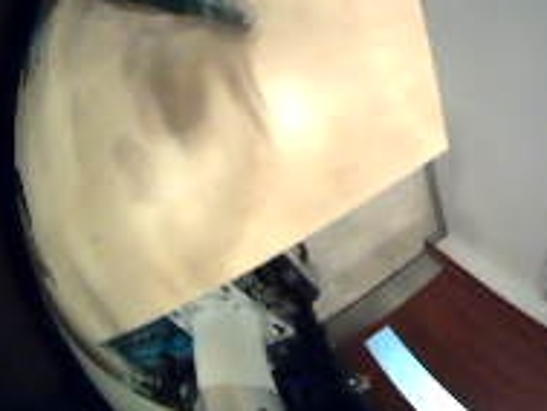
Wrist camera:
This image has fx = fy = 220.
**Question:** What depth does the camera see the spot at pixel 232,18 at?
**Answer:** 13.2 centimetres

**Question:** how far the spot at pixel 438,65 from the spot at pixel 467,169
**Answer:** 48.5 centimetres

**Question:** I want to know how far the spot at pixel 478,331 is from the spot at pixel 224,102.
**Answer:** 145.1 centimetres

**Question:** So how far away from us is the spot at pixel 499,279 in this picture?
**Answer:** 77.4 centimetres

